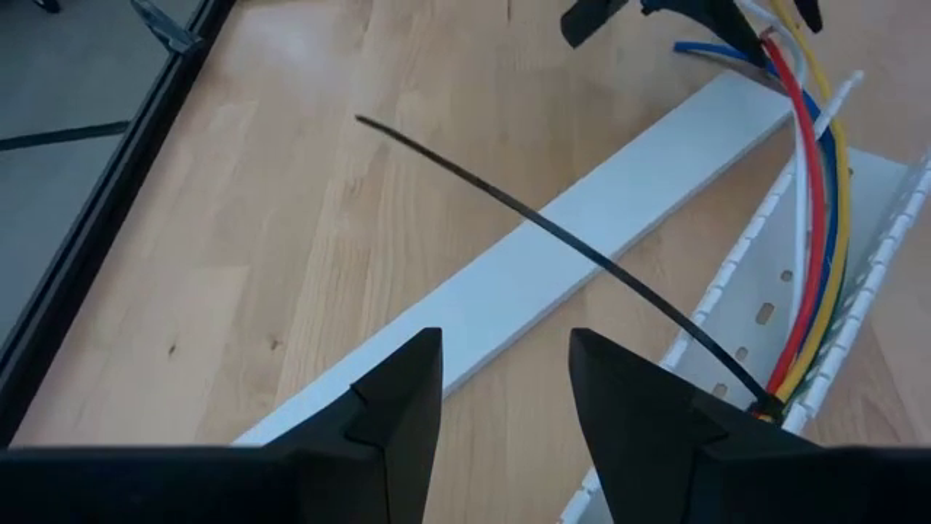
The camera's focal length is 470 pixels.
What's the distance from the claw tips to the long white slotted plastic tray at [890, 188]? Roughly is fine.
around 27 centimetres
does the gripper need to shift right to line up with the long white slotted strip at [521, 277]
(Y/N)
Y
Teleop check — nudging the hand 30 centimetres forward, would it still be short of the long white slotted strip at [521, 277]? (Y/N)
N
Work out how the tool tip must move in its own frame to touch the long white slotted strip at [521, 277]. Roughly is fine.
2 centimetres to the right, 4 centimetres down, 15 centimetres forward
